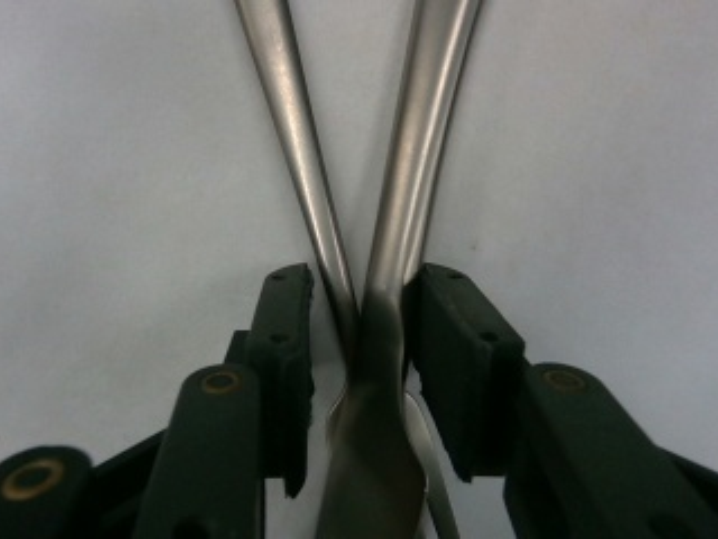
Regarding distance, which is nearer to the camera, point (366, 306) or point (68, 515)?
point (68, 515)

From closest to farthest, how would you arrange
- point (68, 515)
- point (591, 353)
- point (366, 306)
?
point (68, 515), point (366, 306), point (591, 353)

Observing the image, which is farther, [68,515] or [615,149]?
[615,149]

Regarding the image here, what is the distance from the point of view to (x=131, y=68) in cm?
10.4

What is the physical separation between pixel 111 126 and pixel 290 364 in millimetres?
74

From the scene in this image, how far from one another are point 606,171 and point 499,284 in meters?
0.035

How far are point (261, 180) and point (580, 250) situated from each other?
74 millimetres

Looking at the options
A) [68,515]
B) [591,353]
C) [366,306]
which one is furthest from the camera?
[591,353]

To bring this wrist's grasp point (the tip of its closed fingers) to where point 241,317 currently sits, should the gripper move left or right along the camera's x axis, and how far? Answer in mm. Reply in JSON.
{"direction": "left", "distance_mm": 28}

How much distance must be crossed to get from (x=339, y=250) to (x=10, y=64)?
84 millimetres

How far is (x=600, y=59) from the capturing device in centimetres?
11.3

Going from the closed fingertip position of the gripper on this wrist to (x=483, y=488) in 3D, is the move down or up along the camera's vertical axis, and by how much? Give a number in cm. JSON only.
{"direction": "down", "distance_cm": 3.7}

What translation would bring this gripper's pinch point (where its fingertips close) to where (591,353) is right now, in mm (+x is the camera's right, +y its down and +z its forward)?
(52, 12, 2)

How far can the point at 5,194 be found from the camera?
4.05 inches

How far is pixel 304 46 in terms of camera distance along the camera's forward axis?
107mm

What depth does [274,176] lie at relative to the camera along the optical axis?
4.25 inches

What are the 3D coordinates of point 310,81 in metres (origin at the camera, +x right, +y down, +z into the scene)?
(-0.011, -0.042, 0.108)

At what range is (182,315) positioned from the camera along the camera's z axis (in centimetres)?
10.7

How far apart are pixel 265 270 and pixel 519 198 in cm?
6.0

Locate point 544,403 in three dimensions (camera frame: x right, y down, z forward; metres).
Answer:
(0.023, 0.017, 0.063)

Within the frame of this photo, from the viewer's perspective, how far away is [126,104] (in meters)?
0.104

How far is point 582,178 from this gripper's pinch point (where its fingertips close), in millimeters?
57

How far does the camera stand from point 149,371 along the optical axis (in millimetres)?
107

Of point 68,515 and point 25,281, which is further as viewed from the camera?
point 25,281

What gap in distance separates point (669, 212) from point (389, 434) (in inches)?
3.26

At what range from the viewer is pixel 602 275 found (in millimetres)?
115

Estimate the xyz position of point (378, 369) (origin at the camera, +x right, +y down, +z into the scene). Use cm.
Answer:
(0.3, 1.9, 9.2)
